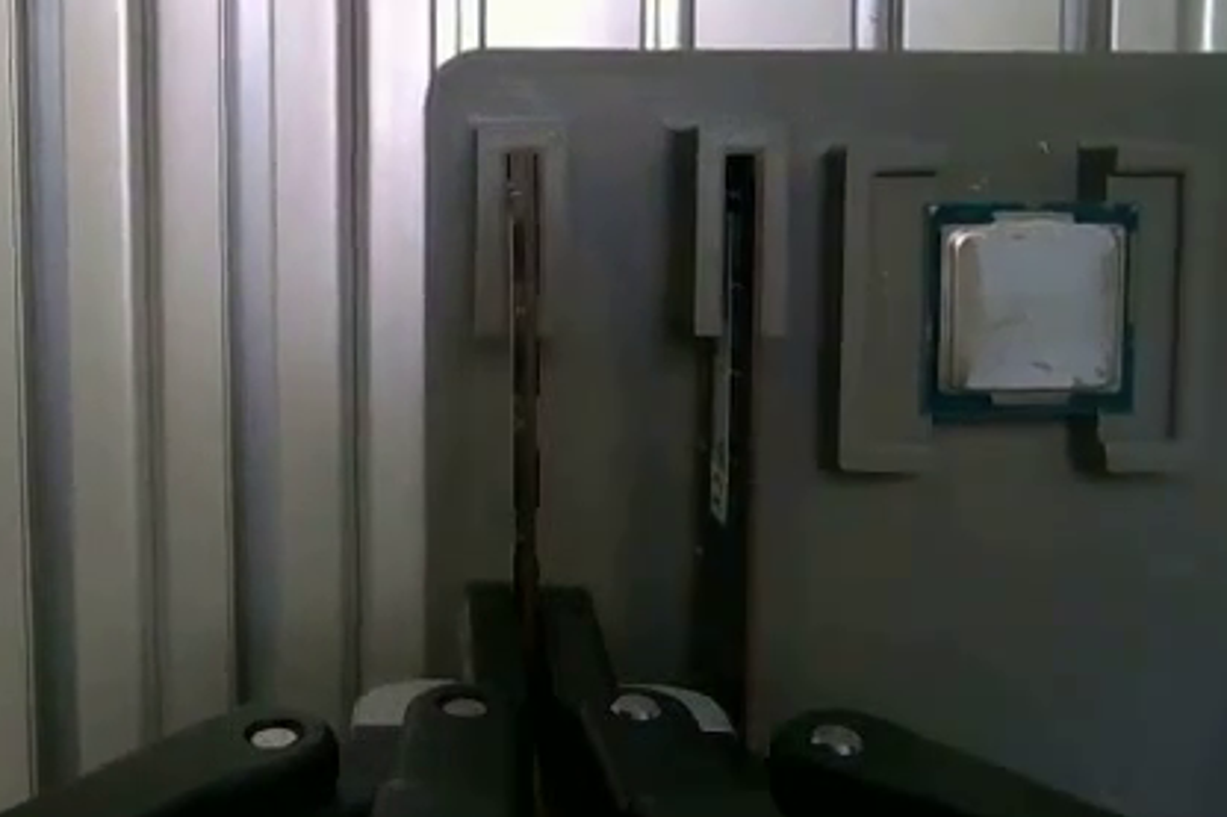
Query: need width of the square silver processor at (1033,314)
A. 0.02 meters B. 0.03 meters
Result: B.
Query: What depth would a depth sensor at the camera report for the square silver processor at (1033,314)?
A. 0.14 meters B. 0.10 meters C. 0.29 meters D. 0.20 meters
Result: D.
